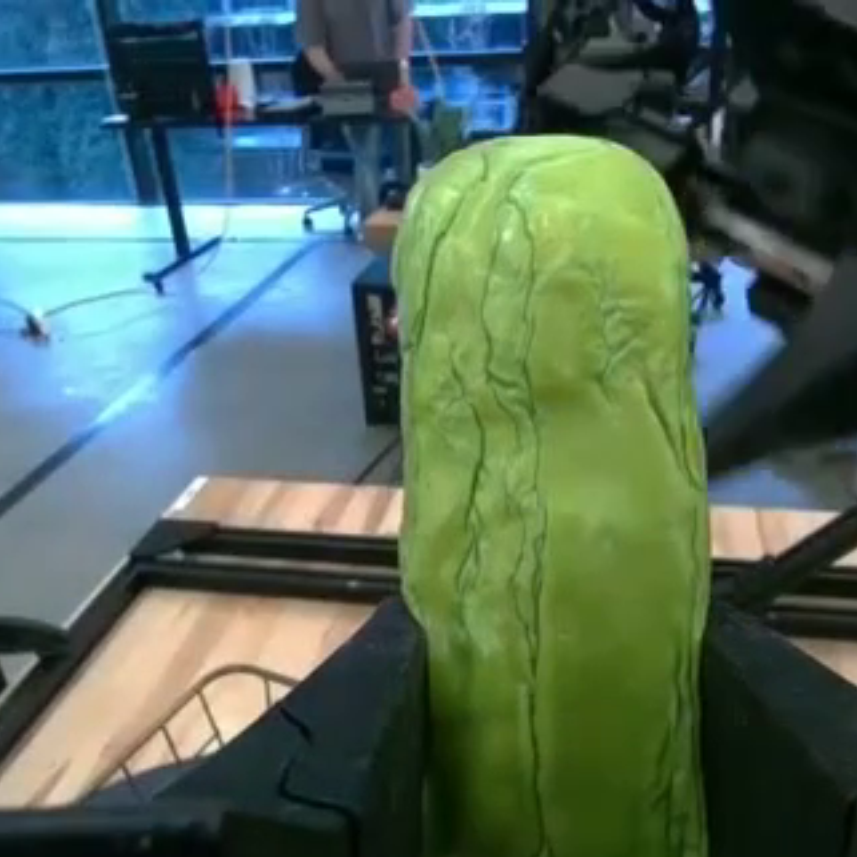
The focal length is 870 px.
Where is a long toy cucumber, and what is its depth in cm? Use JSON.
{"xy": [559, 508], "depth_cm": 9.1}
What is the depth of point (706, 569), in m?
0.095
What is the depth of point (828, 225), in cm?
23.9
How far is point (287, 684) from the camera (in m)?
0.654
